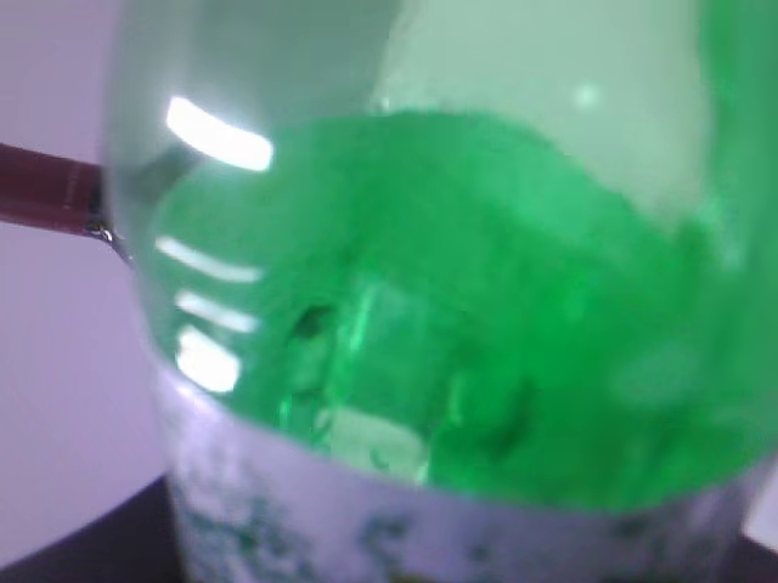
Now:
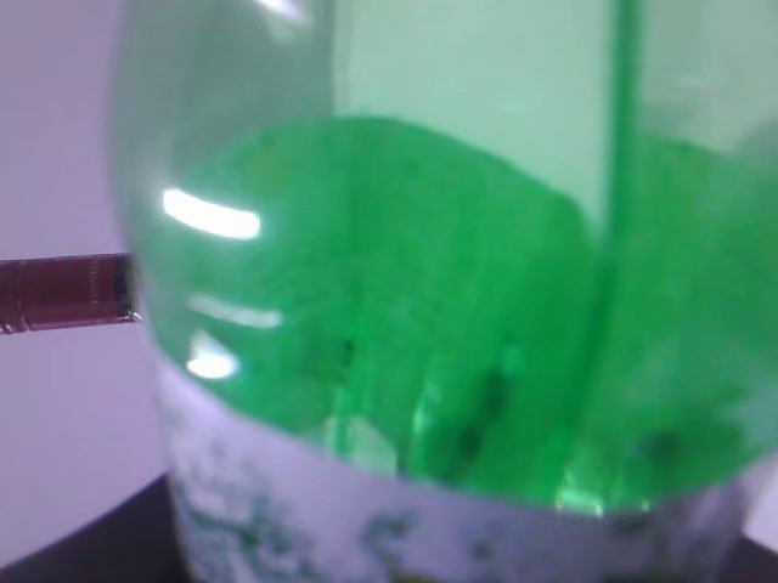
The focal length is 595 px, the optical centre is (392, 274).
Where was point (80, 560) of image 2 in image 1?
on the gripper
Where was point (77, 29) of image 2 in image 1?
out of view
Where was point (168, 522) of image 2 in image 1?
on the gripper
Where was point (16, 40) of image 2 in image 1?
out of view
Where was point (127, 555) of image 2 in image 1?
on the gripper
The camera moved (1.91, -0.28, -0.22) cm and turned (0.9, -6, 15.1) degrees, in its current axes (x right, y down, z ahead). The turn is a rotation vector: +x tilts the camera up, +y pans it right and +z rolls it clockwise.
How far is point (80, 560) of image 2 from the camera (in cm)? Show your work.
Match in image 1: it moves with the camera, so can't triangulate
Depth ≈ 6.4 cm
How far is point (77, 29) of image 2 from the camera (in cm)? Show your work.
Match in image 1: out of view, so can't triangulate
Depth ≈ 33.2 cm
